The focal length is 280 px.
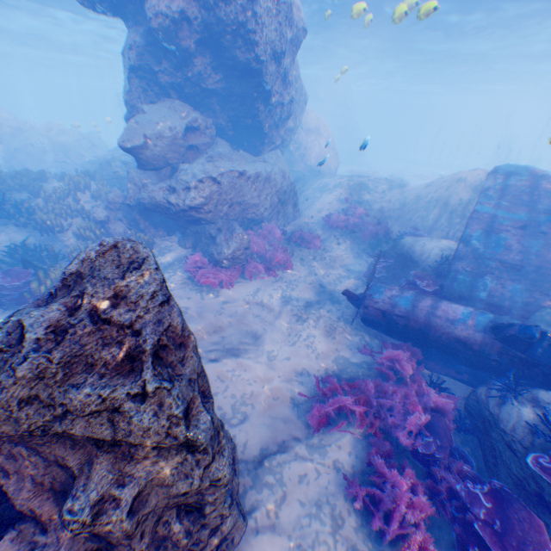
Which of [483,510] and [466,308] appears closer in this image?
[483,510]

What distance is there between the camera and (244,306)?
29.4ft

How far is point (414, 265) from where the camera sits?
1049cm

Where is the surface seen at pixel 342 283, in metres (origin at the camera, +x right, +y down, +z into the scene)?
(2.63, 0.32, 10.88)

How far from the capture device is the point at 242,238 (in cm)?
1031

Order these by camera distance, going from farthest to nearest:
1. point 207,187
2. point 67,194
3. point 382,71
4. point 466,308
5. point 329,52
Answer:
point 382,71, point 329,52, point 67,194, point 207,187, point 466,308

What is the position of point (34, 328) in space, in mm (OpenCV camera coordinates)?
(-1914, 420, 2184)

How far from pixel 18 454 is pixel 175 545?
175cm

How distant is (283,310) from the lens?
915cm

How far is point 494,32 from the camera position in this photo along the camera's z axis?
906 inches

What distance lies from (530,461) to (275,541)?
3923 mm

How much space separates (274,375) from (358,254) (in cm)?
803

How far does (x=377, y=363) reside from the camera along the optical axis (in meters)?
7.43

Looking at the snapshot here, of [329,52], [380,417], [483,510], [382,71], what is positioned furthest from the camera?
[382,71]

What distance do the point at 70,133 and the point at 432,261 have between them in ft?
96.3

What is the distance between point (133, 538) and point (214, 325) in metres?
5.53

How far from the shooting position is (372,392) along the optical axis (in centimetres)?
622

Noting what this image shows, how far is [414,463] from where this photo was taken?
5355mm

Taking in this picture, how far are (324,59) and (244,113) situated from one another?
30742 mm

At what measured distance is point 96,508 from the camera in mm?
2234

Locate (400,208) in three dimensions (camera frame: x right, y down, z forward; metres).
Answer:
(6.40, -3.41, 14.08)

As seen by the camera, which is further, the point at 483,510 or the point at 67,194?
the point at 67,194

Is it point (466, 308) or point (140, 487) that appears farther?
point (466, 308)
